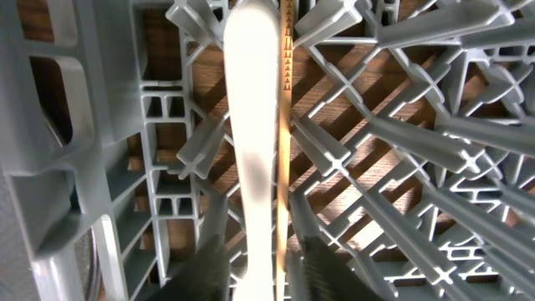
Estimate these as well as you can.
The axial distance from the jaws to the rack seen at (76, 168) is 25mm.
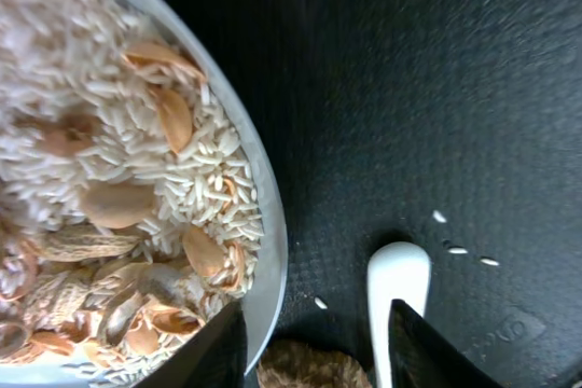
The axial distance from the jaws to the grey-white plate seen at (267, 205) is 21mm.
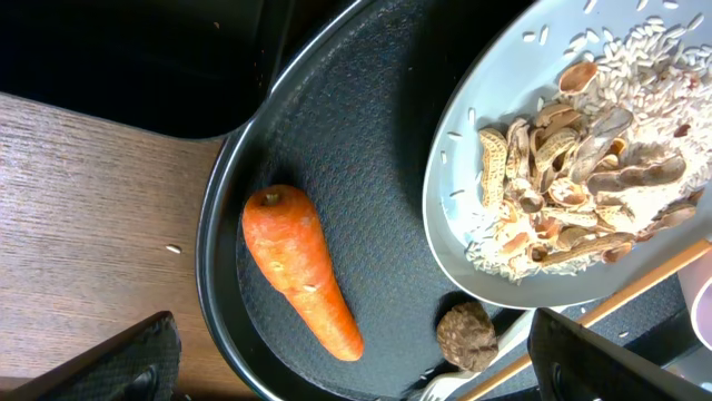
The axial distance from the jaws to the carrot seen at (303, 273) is 57mm.
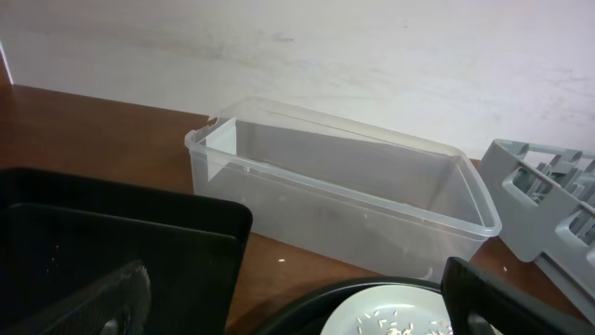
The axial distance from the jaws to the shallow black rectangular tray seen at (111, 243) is 161mm.
